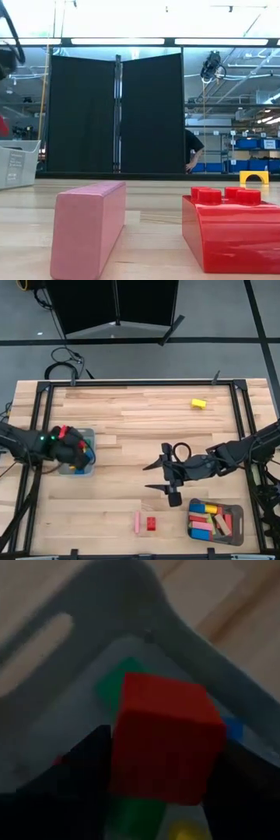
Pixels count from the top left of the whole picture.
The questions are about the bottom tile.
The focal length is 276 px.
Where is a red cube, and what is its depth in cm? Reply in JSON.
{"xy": [166, 738], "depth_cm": 8.1}
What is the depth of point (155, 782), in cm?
8.6
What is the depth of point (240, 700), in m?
0.160
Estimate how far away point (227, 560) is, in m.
0.211
